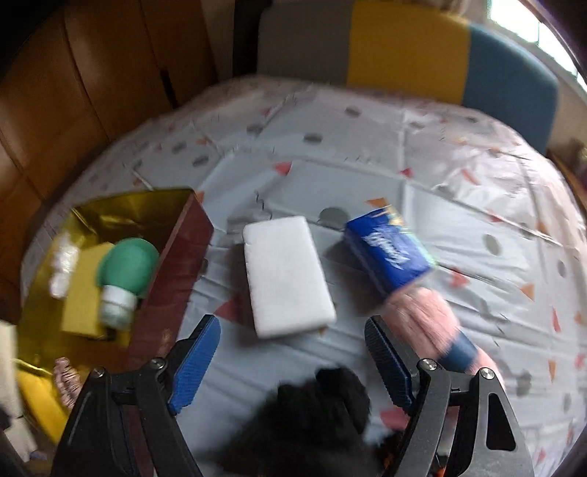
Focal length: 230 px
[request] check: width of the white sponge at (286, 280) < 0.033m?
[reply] no
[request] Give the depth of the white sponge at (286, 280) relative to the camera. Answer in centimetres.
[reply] Estimated at 16.4cm.
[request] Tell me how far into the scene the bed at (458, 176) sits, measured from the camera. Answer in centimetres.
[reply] 25.3cm, roughly.
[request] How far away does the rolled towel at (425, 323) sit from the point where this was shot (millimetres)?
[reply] Depth: 125mm.
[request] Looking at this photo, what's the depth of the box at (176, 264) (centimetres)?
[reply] 15.7cm, roughly.
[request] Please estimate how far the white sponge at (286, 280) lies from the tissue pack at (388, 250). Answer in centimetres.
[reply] Around 8.3cm, point to point.
